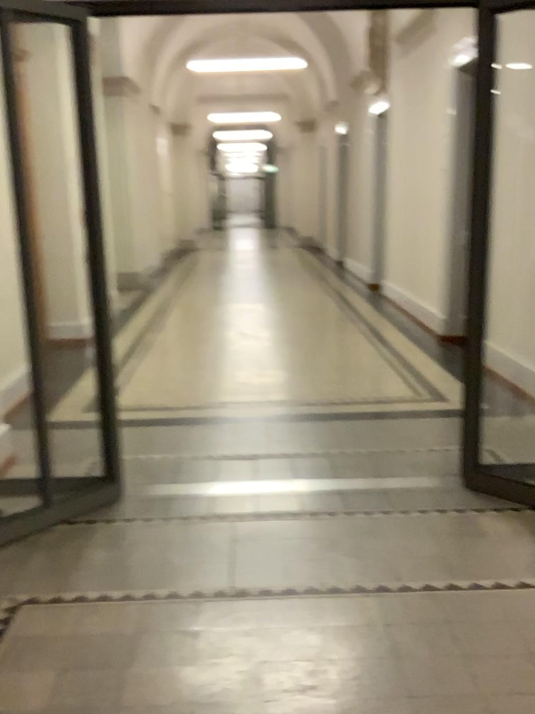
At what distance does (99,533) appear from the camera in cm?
346

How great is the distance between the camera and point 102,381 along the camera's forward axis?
12.5ft

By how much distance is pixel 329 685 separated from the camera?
237cm

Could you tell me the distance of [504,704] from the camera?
226 cm

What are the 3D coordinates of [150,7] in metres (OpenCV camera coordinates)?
(-0.49, -1.45, 3.61)

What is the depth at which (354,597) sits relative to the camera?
2880mm

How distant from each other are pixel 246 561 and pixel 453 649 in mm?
905

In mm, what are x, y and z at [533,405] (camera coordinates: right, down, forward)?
(1545, 286, 4989)

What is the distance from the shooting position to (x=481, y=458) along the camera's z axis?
4204 mm

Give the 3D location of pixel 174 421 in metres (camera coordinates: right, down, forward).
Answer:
(-0.54, 0.38, 4.93)

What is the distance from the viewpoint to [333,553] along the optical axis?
10.6 ft

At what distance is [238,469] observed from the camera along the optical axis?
4166 mm

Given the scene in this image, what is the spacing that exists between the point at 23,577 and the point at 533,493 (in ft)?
7.09

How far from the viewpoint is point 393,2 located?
3.70 meters
